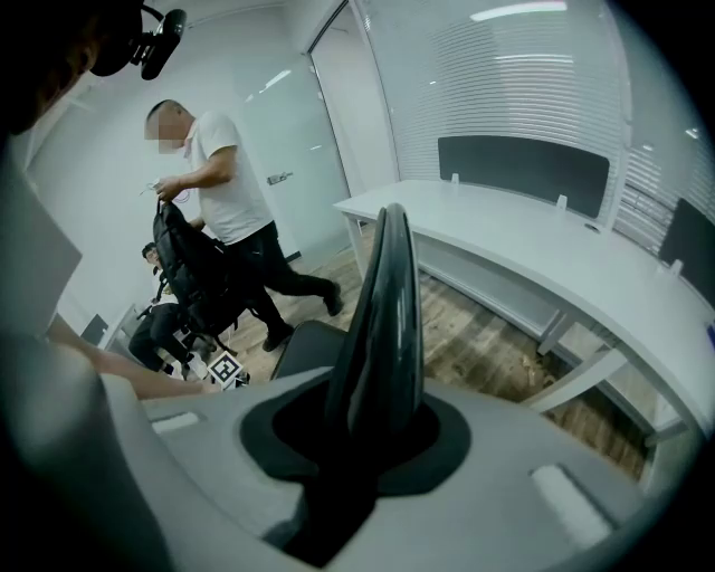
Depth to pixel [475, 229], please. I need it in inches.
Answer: about 15.1 inches
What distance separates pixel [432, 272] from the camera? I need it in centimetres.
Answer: about 134.1 centimetres
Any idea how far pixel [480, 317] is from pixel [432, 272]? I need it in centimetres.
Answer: about 53.0 centimetres
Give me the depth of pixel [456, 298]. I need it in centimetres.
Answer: about 113.9 centimetres
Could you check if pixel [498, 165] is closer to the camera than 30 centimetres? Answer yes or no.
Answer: no
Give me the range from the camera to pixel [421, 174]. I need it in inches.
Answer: about 36.7 inches
